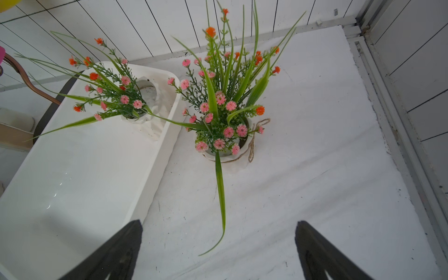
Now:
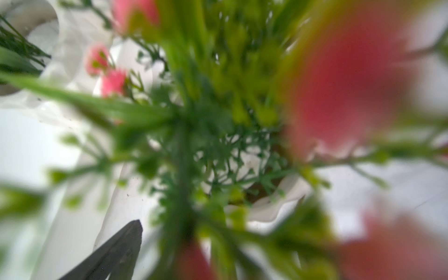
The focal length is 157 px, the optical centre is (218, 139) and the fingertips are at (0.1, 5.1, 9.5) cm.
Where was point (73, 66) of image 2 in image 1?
[158, 108]
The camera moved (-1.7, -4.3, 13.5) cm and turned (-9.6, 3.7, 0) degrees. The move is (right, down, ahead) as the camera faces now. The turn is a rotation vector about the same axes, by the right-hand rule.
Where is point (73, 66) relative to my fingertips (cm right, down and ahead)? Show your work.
Same point in image 1: (158, 108)
Lens distortion: small
Without the rotation = (158, 108) rotated by (9.6, -3.7, 0) degrees = (143, 78)
Shift in x = 143 − 73 = 70 px
Pixels from centre = 143 − 218 = -75 px
Depth = (focal length × move right − pixels from centre × move ahead) / shift = (157 × (-1.7) − (-75) × 13.5) / 70 = (-266.9 − (-1012.5)) / 70 = 745.6 / 70 = 10.7 cm
Right of the camera ≈ -9.9 cm
Down from the camera ≈ -4.6 cm
From the fingertips = (right, down, depth) − fingertips = (-9.9, -4.6, 10.7) − (0.1, 5.1, 9.5) = (-10.0, -9.7, 1.2) cm
Between the fingers? no
